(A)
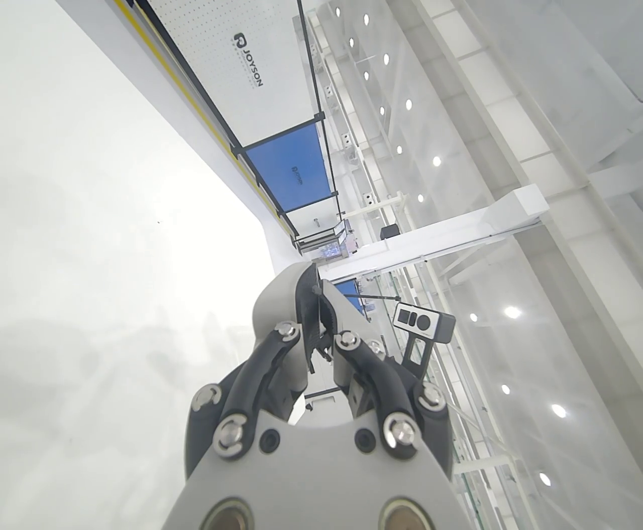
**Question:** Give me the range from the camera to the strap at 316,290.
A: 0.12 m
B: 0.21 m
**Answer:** A

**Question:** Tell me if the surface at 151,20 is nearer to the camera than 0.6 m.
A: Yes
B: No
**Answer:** B

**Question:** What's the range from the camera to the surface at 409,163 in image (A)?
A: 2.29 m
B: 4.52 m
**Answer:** B

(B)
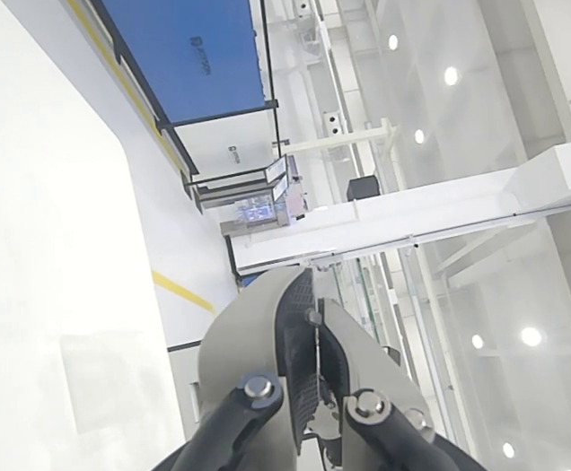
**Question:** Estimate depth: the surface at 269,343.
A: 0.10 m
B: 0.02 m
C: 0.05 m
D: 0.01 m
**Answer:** A

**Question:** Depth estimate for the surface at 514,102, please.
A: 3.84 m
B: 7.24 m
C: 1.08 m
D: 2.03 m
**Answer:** A

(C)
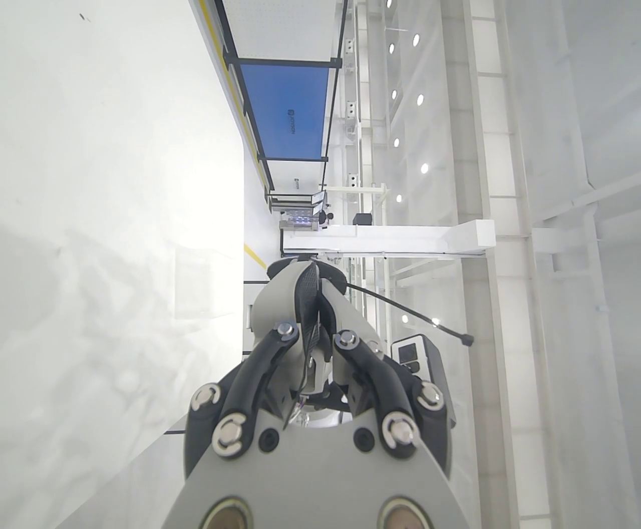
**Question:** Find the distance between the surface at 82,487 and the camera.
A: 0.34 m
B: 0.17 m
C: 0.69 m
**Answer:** B

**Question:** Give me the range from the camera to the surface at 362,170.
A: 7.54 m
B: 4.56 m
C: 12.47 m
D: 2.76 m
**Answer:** B

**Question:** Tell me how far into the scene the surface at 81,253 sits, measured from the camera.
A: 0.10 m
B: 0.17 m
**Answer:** B

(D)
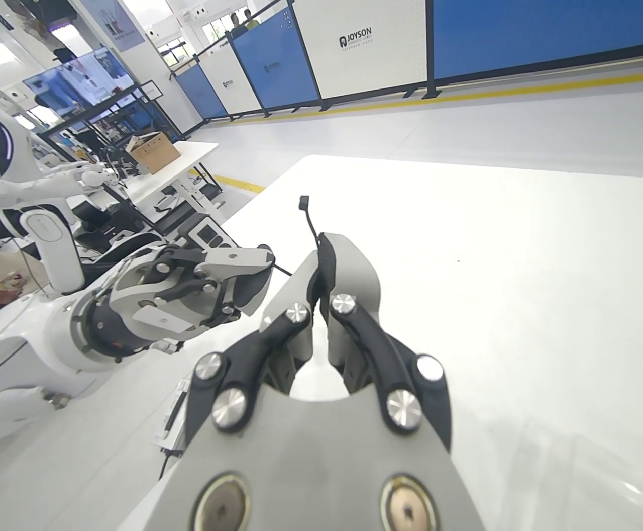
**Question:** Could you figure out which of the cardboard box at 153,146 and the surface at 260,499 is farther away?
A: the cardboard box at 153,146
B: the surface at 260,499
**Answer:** A

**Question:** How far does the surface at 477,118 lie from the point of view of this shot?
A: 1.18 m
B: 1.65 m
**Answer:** B

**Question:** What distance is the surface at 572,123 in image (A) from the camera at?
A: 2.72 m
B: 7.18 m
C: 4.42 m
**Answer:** A

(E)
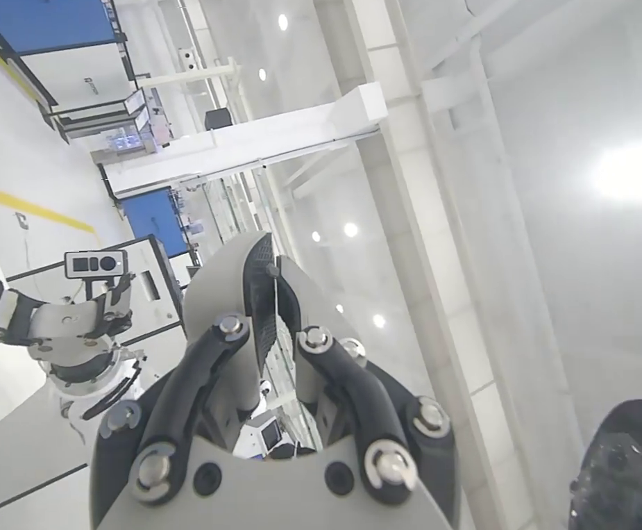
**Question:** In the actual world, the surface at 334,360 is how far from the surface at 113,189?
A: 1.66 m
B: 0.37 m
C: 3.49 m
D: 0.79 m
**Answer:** C

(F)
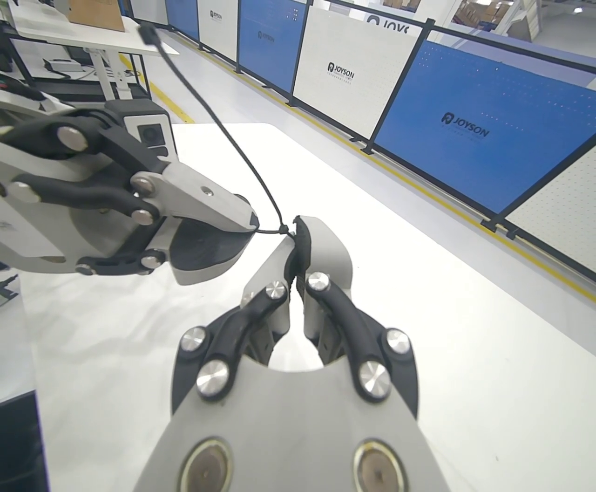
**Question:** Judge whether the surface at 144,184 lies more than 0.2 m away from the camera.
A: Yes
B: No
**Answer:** B

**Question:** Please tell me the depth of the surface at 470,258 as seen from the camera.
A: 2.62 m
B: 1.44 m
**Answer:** B

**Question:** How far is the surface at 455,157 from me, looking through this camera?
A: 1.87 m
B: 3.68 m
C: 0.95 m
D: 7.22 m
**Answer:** A

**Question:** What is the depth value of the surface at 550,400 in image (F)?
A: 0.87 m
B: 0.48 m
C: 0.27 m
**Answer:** C

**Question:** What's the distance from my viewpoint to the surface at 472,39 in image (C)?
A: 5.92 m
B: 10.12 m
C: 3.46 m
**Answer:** C

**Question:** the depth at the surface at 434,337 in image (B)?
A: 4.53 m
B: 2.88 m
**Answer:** A

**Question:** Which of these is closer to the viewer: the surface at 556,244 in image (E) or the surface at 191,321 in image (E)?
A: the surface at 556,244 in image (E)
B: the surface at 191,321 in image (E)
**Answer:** B

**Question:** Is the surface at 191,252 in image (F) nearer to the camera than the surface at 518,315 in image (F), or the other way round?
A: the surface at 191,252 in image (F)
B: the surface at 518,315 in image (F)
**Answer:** A

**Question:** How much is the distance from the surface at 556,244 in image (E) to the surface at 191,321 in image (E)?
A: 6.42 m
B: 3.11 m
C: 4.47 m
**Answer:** B

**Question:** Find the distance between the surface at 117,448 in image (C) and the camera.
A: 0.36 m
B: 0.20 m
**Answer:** B

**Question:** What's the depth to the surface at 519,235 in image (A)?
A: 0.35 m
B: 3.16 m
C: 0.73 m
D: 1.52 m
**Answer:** B

